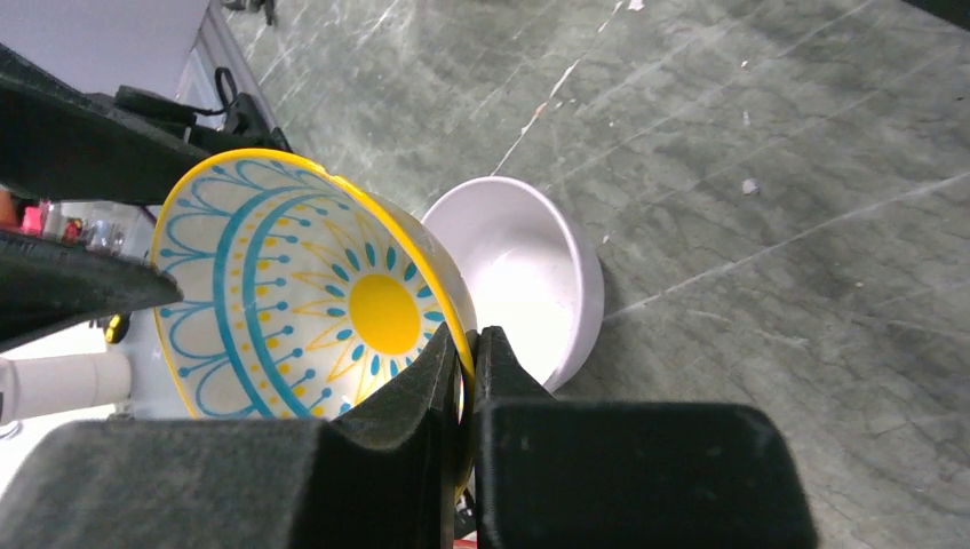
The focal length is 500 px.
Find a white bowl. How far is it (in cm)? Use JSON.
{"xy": [523, 256], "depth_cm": 27.2}
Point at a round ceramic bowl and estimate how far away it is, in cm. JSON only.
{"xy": [321, 283], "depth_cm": 18.5}
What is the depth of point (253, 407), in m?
0.179
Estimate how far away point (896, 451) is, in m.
0.171
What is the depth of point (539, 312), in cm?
26.4
